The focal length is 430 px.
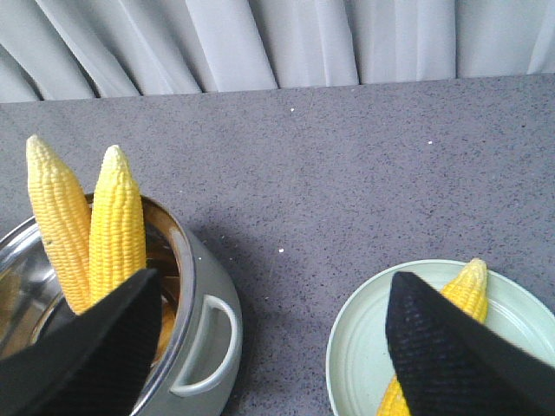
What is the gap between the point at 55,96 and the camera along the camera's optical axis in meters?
0.795

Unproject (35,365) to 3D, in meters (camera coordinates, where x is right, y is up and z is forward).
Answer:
(-0.039, -0.028, 0.070)

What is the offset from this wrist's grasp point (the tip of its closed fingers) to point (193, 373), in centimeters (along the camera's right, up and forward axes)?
(-6.1, -10.1, 19.5)

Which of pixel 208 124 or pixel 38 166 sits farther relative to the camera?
pixel 208 124

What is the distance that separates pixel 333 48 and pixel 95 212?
376 millimetres

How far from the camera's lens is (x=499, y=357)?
7.6 cm

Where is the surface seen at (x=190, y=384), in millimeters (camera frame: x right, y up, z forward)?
(-62, -137, 312)

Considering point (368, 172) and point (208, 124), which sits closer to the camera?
point (368, 172)

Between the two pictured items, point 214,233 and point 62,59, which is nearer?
point 214,233

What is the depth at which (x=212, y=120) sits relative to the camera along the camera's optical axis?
65.3cm

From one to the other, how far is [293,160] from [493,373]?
498 mm

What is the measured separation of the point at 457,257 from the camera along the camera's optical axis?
1.379 feet

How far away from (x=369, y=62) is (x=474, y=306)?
0.372m

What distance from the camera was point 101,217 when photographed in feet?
1.166

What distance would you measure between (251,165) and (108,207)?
0.821ft

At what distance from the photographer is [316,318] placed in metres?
0.426

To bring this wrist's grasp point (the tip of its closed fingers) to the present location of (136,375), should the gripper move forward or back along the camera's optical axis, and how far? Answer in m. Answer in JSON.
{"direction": "back", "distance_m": 0.020}

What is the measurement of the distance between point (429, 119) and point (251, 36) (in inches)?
10.20

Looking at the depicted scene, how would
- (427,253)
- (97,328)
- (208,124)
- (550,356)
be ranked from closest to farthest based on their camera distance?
1. (97,328)
2. (550,356)
3. (427,253)
4. (208,124)

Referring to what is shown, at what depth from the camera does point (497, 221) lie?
0.434 metres

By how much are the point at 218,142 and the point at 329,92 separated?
0.579ft

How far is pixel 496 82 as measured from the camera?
551 millimetres

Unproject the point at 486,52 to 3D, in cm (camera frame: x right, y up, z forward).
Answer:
(26.4, 18.0, 54.7)

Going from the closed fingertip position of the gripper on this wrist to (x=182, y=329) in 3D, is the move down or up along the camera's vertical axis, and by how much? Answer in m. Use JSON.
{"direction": "down", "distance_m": 0.066}

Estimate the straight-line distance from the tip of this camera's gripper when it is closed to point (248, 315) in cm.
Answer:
34.2

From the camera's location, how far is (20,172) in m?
0.696

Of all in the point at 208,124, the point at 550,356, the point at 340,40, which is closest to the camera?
the point at 550,356
